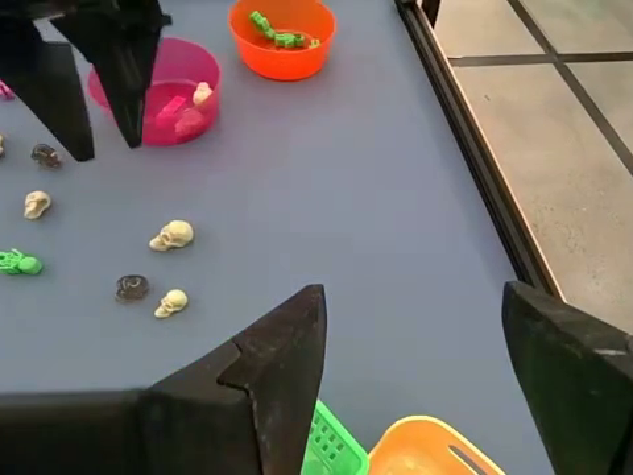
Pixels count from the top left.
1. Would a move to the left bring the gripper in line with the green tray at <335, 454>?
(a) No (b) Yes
b
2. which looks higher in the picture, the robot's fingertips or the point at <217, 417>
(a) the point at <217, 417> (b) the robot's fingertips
b
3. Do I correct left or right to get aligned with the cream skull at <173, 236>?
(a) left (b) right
a
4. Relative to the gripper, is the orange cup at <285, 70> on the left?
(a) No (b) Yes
b
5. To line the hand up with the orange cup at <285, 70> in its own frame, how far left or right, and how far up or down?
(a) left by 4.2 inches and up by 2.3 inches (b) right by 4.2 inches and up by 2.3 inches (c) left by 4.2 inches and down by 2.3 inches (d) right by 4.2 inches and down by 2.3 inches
a
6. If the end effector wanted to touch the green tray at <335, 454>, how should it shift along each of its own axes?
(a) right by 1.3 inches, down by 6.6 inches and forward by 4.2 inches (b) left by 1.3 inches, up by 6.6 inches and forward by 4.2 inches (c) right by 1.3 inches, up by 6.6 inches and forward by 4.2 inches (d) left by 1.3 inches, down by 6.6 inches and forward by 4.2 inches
d
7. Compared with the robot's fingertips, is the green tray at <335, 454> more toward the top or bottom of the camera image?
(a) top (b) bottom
b
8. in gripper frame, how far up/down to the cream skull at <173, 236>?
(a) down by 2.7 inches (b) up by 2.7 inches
a
